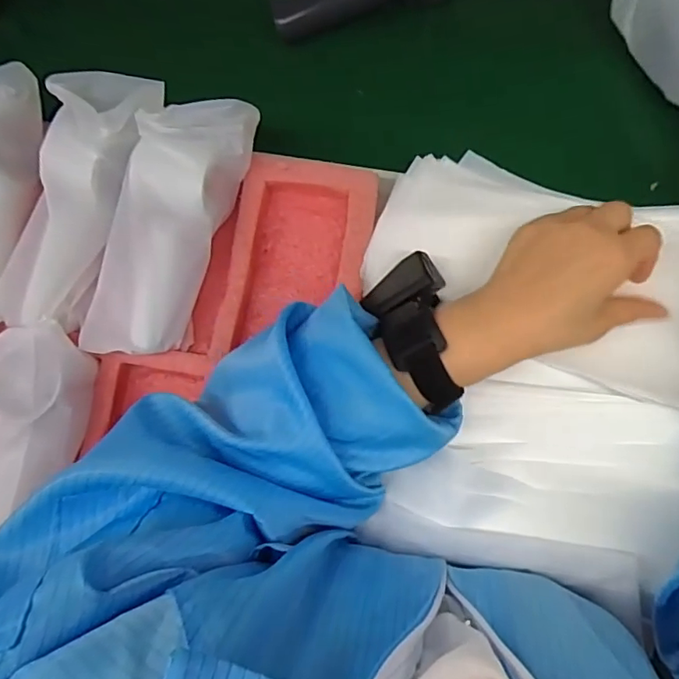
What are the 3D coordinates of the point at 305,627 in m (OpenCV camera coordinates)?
(-0.015, 0.134, 0.259)

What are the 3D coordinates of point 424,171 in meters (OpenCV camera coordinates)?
(0.065, -0.128, 0.403)

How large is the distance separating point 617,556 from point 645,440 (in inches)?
3.05

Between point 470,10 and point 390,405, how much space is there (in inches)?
14.26

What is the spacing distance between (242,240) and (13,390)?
184 millimetres

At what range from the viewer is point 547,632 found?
275 mm

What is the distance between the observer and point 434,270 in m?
0.369

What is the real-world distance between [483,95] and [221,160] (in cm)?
25.1

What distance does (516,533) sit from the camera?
358 mm

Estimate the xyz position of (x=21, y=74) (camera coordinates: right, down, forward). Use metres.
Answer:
(-0.233, -0.195, 0.399)

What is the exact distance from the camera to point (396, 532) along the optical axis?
14.62 inches

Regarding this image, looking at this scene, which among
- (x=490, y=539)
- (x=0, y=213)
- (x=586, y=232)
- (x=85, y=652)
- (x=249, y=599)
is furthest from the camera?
(x=0, y=213)

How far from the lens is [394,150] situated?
45.8 cm

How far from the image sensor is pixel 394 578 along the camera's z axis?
12.38 inches

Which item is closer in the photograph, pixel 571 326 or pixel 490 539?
pixel 571 326

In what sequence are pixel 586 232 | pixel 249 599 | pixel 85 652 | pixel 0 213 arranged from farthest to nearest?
pixel 0 213 > pixel 586 232 > pixel 249 599 > pixel 85 652

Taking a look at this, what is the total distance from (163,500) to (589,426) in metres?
0.276

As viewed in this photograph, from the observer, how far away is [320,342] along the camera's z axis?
1.124 feet

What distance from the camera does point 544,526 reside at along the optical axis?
0.356 metres

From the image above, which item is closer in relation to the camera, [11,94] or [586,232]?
[586,232]

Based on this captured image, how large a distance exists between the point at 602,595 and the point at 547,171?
31.7 centimetres

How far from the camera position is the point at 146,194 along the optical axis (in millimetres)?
376

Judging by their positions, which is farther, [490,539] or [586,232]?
[490,539]
